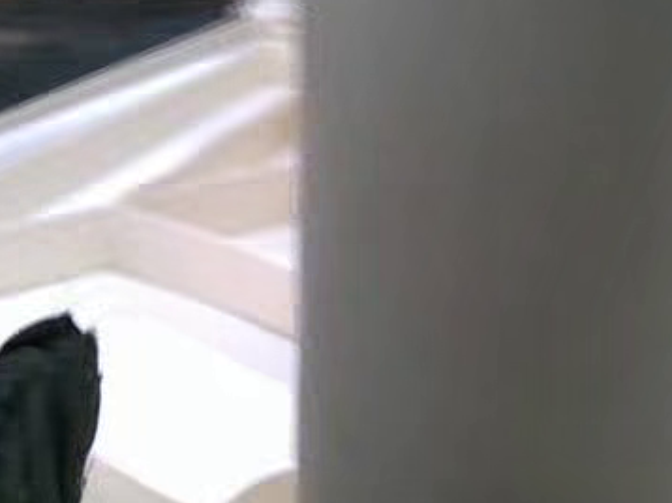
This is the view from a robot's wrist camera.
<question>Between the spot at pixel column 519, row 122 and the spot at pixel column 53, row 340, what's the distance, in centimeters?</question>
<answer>6.8 centimeters.</answer>
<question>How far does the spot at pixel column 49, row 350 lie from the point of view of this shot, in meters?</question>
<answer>0.089 meters.</answer>
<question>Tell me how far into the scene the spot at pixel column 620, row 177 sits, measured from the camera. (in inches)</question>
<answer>1.8 inches.</answer>
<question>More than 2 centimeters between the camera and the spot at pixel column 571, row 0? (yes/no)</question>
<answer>Yes.</answer>
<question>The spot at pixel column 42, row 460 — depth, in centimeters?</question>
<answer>7.5 centimeters.</answer>
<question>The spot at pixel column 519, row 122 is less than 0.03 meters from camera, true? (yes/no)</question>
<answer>No.</answer>
